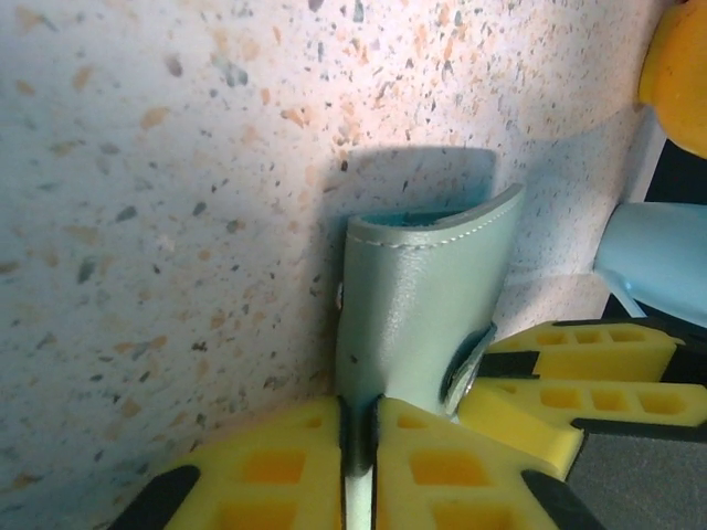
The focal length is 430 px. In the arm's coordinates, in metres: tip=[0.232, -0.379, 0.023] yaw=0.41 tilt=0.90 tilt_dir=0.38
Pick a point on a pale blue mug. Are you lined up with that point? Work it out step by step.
Pale blue mug: at (652, 254)
Spot straight below the gripper: (321, 397)
Error right in the picture ≈ 0.280 m
Error up in the picture ≈ -0.059 m (measured parallel to the ground, though from here the point appears above the landing spot)
Picture right, in the arm's axes = (cos(yaw), sin(yaw)) = (cos(0.41), sin(0.41)) = (0.917, 0.399)
Picture up, in the arm's axes = (-sin(yaw), cos(yaw)) = (-0.399, 0.917)
Move = error right · picture right + error up · picture up = 0.280 · (0.917, 0.399) + (-0.059) · (-0.399, 0.917) = (0.280, 0.058) m
Target = tip + move = (0.232, -0.379) + (0.280, 0.058) = (0.512, -0.321) m
Distance to move = √(0.280² + 0.058²) = 0.286 m
Lined up (within 0.02 m)? 0.286 ≥ 0.02, so no
